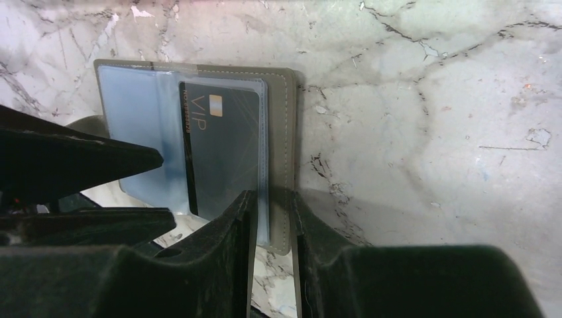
Query: I'd like the distance from the camera to the dark grey bifold card holder at (280, 79). (Unit: centimeters)
Result: About 13.5cm
Query: Do we move right or left to line up with the black VIP card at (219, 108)?
Result: Left
Query: How far is the dark grey bifold card holder at (280, 79) displaced sideways from the gripper fingers, in centimeters?
Result: 0.4cm right
